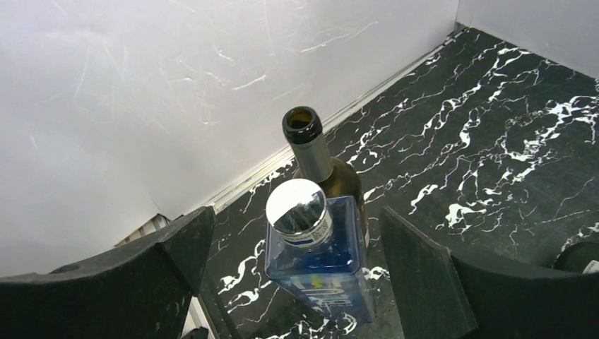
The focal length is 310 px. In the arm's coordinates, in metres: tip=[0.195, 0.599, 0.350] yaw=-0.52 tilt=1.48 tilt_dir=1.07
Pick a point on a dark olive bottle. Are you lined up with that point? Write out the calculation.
Dark olive bottle: at (321, 169)
Where the gripper would land if lowered straight down: (291, 221)
Offset right in the image ≈ 0.008 m
Offset up in the image ≈ 0.077 m
Image right, in the arm's axes = (cos(yaw), sin(yaw)) = (cos(-0.52), sin(-0.52)) = (0.868, -0.497)
Image up, in the arm's axes = (-sin(yaw), cos(yaw)) = (0.497, 0.868)
Move = offset right * image right + offset up * image up = 0.008 * (0.868, -0.497) + 0.077 * (0.497, 0.868) = (0.045, 0.063) m
Goal = tip + move = (0.195, 0.599) + (0.045, 0.063) = (0.240, 0.662) m
Distance to move = sqrt(0.045^2 + 0.063^2) = 0.077 m
Lined up (within 0.02 m)? 0.077 >= 0.02, so no
